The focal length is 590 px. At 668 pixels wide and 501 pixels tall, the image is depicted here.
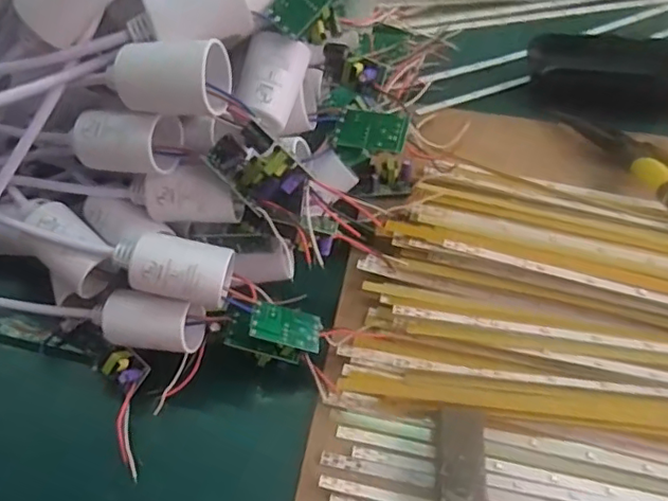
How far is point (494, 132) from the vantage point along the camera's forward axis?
1.342 feet

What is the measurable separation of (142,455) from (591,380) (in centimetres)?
22.0

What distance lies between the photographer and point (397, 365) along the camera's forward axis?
293mm

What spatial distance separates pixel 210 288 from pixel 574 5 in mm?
402

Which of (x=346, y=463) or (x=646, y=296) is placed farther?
(x=646, y=296)

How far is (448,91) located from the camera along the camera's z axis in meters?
0.429

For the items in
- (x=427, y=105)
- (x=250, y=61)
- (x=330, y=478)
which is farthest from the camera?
(x=427, y=105)

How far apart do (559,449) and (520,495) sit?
0.029 meters

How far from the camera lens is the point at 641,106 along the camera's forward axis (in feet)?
1.378

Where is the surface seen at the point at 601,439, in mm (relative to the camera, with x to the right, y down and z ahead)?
(125, 89, 276)

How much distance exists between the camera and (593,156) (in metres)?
0.396

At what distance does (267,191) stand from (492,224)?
0.128 meters

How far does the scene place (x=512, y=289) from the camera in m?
0.316

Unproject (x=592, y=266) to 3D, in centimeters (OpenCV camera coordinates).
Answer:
(13.3, 0.9, 31.2)

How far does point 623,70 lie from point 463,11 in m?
0.131

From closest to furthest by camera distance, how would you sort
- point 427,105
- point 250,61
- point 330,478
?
point 330,478, point 250,61, point 427,105

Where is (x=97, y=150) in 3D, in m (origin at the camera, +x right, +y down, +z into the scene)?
(-0.107, -0.044, 0.268)

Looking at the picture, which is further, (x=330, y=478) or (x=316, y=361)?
(x=316, y=361)

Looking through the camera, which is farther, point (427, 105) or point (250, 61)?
point (427, 105)

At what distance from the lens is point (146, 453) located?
10.85 inches

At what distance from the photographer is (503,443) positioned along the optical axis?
0.276m

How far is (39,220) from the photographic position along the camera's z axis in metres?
0.279

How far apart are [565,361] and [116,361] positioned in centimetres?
22.1
